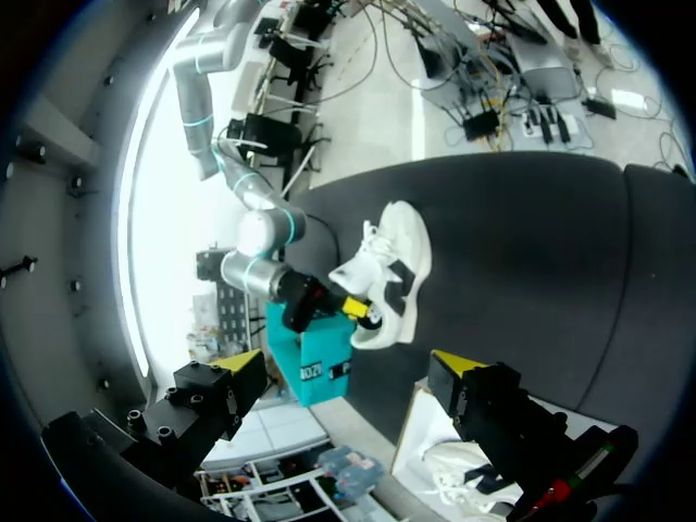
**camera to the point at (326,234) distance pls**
Somewhere near 29.3 inches.

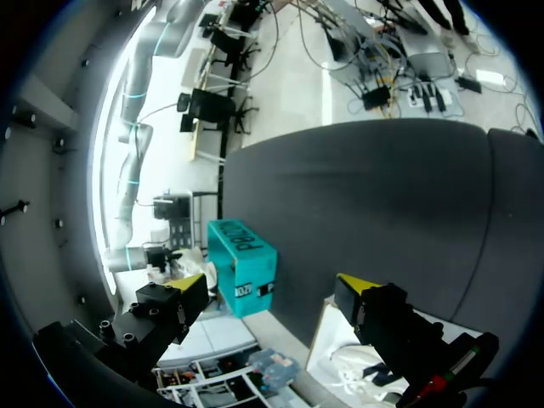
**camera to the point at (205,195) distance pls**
Somewhere near 122.1 inches.

